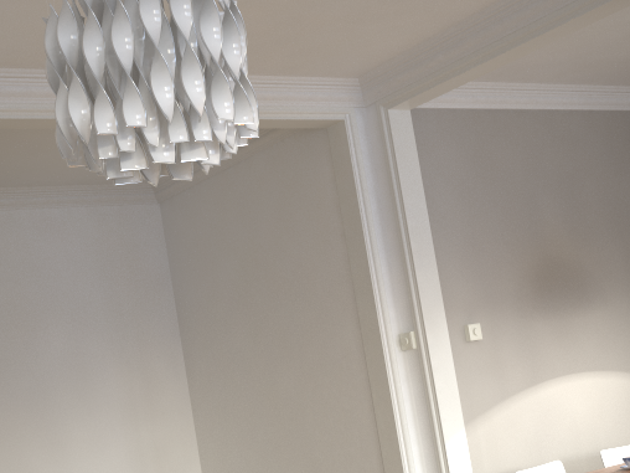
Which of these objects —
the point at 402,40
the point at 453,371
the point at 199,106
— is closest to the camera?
the point at 199,106

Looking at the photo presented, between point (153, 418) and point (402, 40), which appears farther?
point (153, 418)

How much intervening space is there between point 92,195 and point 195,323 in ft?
3.33

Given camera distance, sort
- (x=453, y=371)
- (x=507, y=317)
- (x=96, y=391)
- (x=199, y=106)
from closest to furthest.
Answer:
(x=199, y=106) → (x=453, y=371) → (x=507, y=317) → (x=96, y=391)

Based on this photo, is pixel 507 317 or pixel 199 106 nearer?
pixel 199 106

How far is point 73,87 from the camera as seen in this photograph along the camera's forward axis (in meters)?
1.82

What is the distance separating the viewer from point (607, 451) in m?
5.72

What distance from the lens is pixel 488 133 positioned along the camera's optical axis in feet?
20.0

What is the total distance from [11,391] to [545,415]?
118 inches

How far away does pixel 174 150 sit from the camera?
72.5 inches

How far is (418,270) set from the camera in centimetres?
538

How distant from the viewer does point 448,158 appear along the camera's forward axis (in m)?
5.87

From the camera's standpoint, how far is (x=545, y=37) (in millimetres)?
4752

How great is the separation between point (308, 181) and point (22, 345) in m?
1.99

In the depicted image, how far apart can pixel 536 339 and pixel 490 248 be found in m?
0.55

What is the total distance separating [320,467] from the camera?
5.83 metres

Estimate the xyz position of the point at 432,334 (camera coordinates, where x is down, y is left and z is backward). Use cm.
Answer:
(48, -56, -535)

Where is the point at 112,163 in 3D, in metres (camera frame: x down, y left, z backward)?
(-0.13, 0.35, -1.89)

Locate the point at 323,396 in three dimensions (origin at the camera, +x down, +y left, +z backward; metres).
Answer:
(0.85, -0.04, -5.79)

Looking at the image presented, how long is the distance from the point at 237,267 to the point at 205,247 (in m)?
0.37

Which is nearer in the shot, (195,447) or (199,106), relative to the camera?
(199,106)

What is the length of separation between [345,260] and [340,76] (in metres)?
0.90

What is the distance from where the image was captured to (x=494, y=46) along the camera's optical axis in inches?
193
